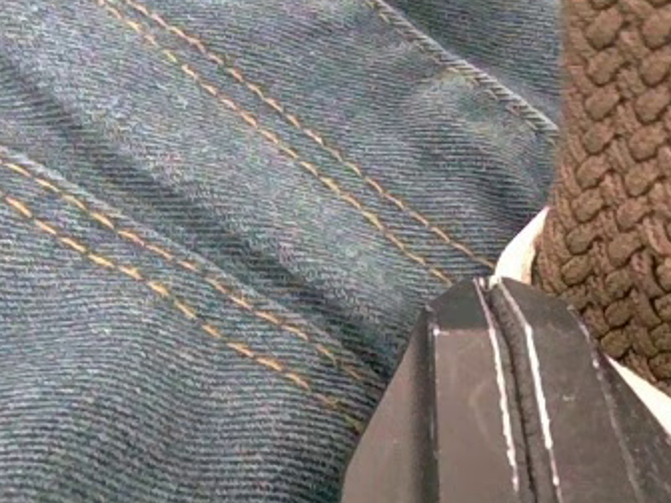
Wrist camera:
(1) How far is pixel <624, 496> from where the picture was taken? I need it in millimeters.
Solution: 60 mm
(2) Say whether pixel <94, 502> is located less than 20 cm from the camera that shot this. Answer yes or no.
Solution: yes
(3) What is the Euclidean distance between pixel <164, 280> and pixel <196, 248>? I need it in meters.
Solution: 0.006 m
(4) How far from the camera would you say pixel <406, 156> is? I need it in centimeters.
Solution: 11.9 cm
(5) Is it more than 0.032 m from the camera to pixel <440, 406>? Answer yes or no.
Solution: yes
